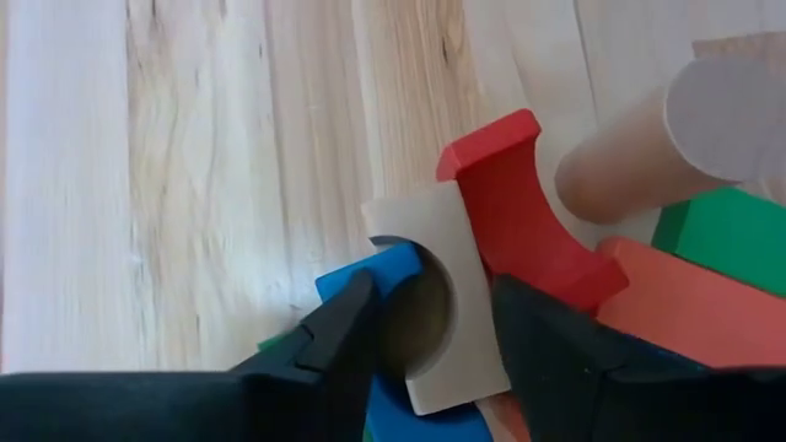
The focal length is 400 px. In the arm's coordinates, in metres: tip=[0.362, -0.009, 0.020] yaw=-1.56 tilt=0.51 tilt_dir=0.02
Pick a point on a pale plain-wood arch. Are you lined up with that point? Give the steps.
Pale plain-wood arch: pixel (472, 295)
Spot straight below the gripper: (433, 294)
Gap right in the picture ≈ 0.008 m
Gap up in the picture ≈ 0.000 m
Picture right, in the arm's axes = (cos(yaw), sin(yaw)) = (cos(-1.56), sin(-1.56)) = (0.011, -1.000)
Picture up, in the arm's axes = (-sin(yaw), cos(yaw)) = (1.000, 0.011)
Move = gap right × picture right + gap up × picture up = 0.008 × (0.011, -1.000) + 0.000 × (1.000, 0.011) = (0.000, -0.008) m
Goal = tip + move = (0.362, -0.009) + (0.000, -0.008) = (0.362, -0.017) m
Distance to move = √(0.000² + (-0.008)²) = 0.008 m
Lined up (within 0.02 m)? 0.008 < 0.02, so yes
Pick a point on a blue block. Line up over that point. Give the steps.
Blue block: pixel (375, 273)
Spot straight below the gripper: (433, 294)
Gap right in the picture ≈ -0.015 m
Gap up in the picture ≈ 0.005 m
Picture right, in the arm's axes = (cos(yaw), sin(yaw)) = (cos(-1.56), sin(-1.56)) = (0.011, -1.000)
Picture up, in the arm's axes = (-sin(yaw), cos(yaw)) = (1.000, 0.011)
Move = gap right × picture right + gap up × picture up = -0.015 × (0.011, -1.000) + 0.005 × (1.000, 0.011) = (0.005, 0.015) m
Goal = tip + move = (0.362, -0.009) + (0.005, 0.015) = (0.367, 0.006) m
Distance to move = √(0.005² + 0.015²) = 0.016 m
Lined up before the move (within 0.02 m)? 0.016 < 0.02, so yes
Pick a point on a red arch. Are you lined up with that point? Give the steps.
Red arch: pixel (516, 209)
Spot straight below the gripper: (433, 294)
Gap right in the picture ≈ 0.021 m
Gap up in the picture ≈ 0.022 m
Picture right, in the arm's axes = (cos(yaw), sin(yaw)) = (cos(-1.56), sin(-1.56)) = (0.011, -1.000)
Picture up, in the arm's axes = (-sin(yaw), cos(yaw)) = (1.000, 0.011)
Move = gap right × picture right + gap up × picture up = 0.021 × (0.011, -1.000) + 0.022 × (1.000, 0.011) = (0.022, -0.021) m
Goal = tip + move = (0.362, -0.009) + (0.022, -0.021) = (0.384, -0.030) m
Distance to move = √(0.022² + (-0.021)²) = 0.030 m
Lined up (within 0.02 m)? 0.030 ≥ 0.02, so no
